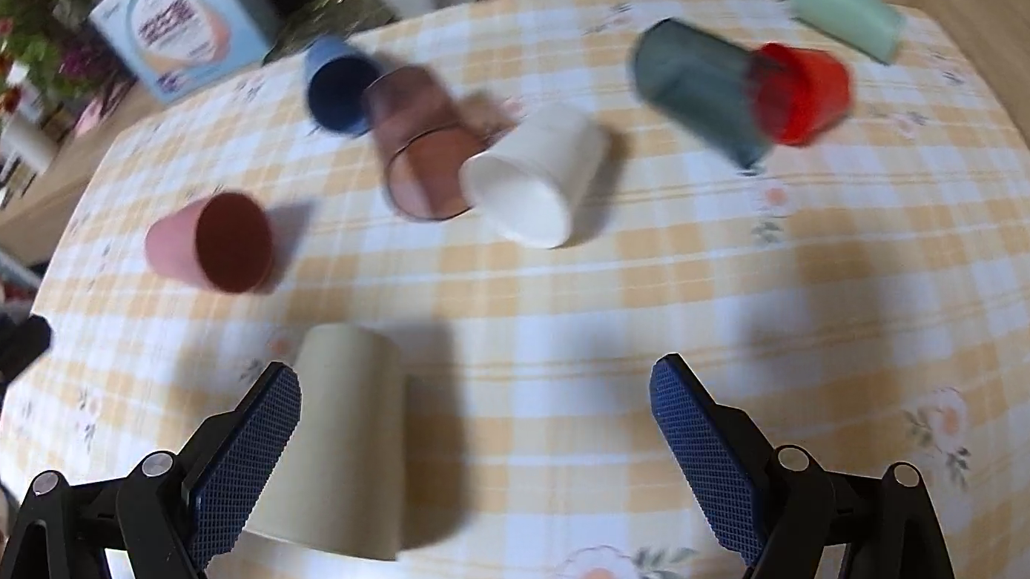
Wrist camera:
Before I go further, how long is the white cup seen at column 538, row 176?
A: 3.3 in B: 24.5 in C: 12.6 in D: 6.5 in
A

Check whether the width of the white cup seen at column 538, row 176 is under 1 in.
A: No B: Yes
A

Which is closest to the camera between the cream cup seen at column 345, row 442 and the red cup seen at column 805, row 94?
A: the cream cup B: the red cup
A

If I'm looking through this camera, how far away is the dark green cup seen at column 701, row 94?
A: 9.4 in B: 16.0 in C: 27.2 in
A

